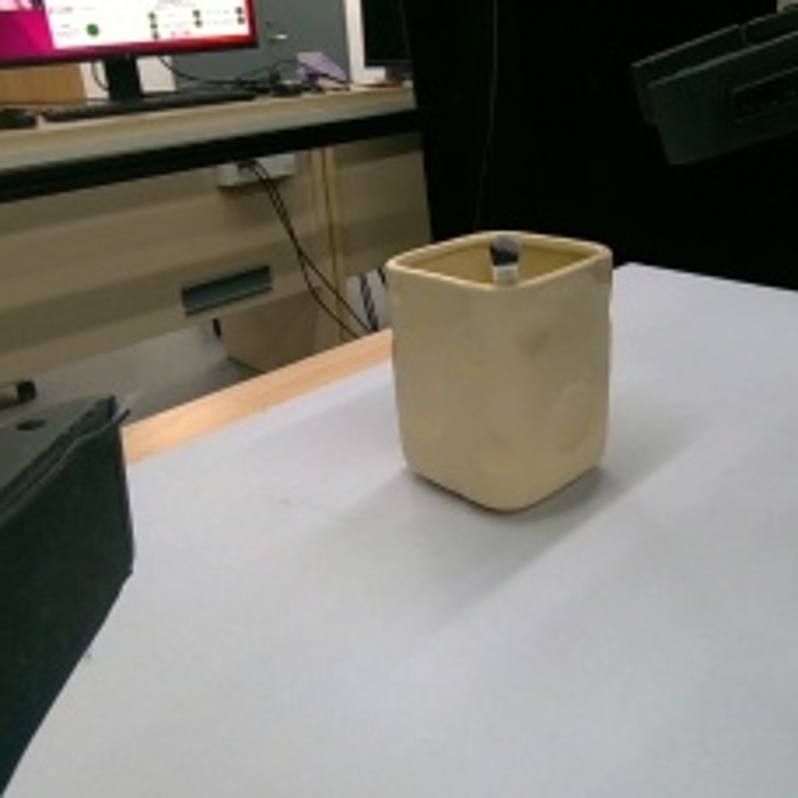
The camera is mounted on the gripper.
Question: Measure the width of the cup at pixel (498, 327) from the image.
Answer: 9.6 cm

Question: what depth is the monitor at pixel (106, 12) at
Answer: 157.6 cm

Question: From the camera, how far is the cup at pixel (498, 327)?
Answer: 30.0 cm

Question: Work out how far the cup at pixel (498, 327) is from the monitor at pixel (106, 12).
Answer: 161.2 cm

